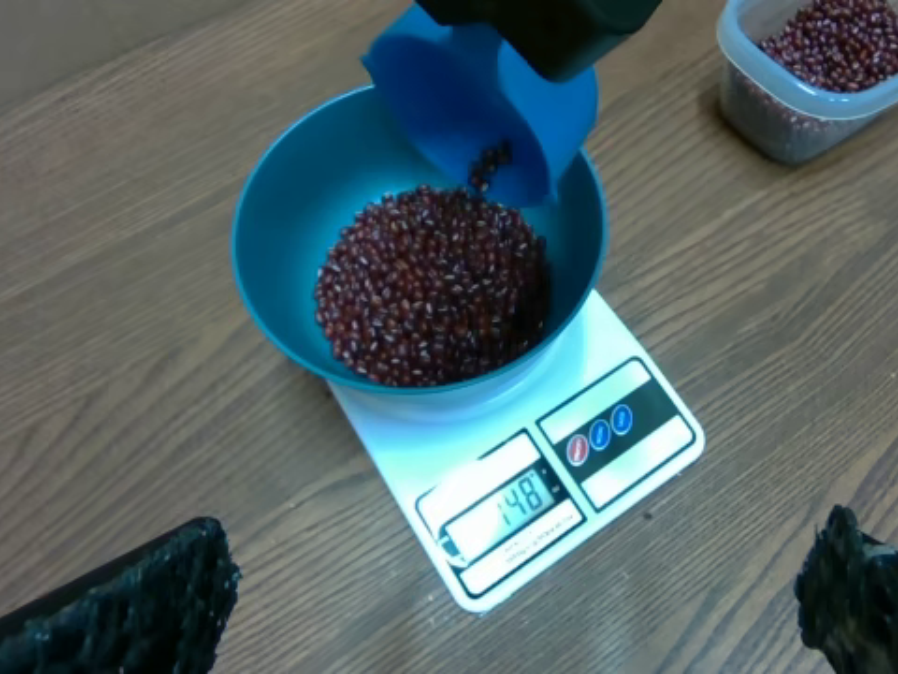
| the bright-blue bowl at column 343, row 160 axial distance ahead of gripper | 10.1 inches |
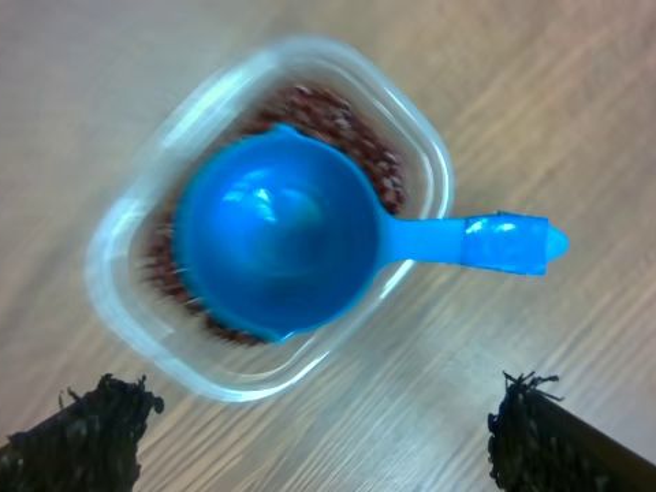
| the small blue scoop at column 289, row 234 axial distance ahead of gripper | 5.4 inches |
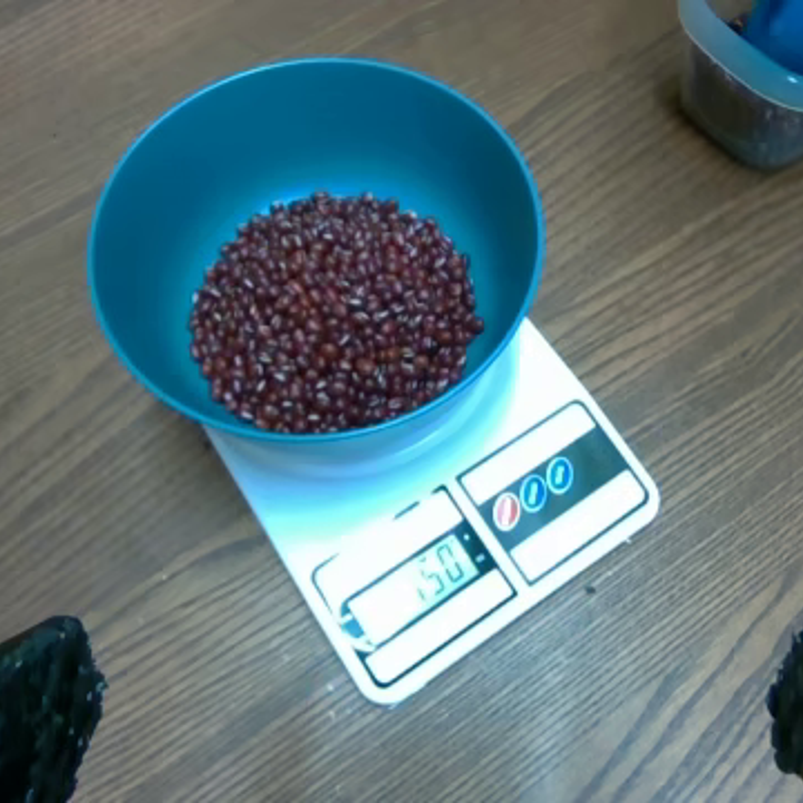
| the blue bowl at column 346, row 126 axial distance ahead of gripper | 10.6 inches |
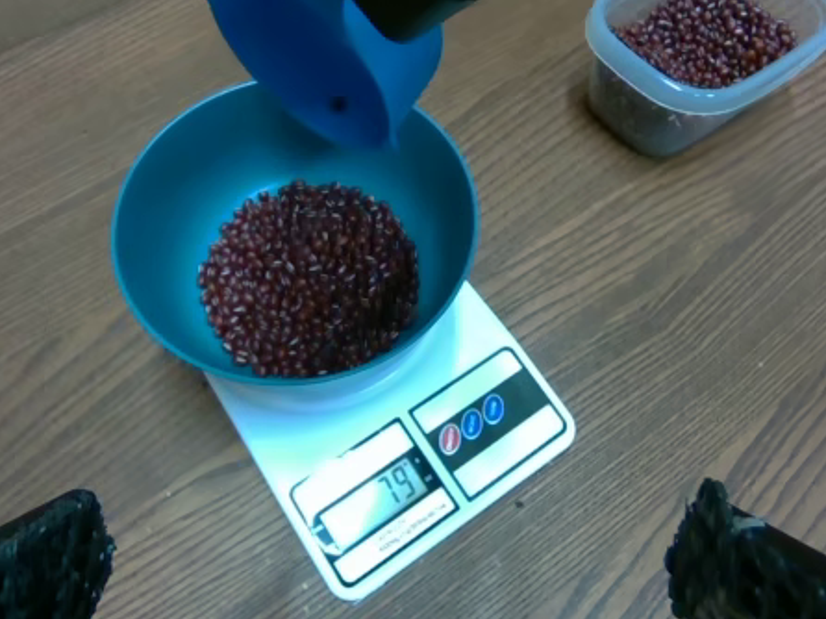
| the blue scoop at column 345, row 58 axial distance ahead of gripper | 6.4 inches |
